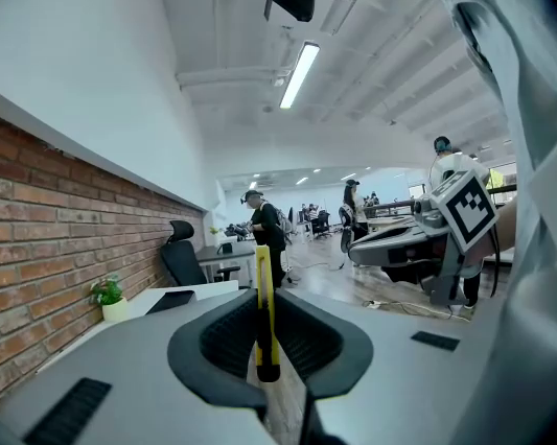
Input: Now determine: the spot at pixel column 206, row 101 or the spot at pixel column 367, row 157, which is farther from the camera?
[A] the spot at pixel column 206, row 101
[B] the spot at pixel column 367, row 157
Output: B
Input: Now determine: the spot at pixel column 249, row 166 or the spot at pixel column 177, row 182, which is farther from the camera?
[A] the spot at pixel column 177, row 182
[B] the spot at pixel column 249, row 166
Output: B
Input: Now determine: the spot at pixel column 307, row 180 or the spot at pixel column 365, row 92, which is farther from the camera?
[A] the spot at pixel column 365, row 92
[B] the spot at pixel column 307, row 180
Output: B
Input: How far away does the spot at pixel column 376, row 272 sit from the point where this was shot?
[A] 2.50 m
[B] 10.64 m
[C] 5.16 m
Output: A
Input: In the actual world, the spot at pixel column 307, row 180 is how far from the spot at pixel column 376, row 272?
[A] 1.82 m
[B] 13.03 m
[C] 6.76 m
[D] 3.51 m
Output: D
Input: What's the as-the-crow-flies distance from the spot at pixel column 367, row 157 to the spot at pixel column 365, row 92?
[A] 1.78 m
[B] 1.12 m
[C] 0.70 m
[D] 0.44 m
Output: A
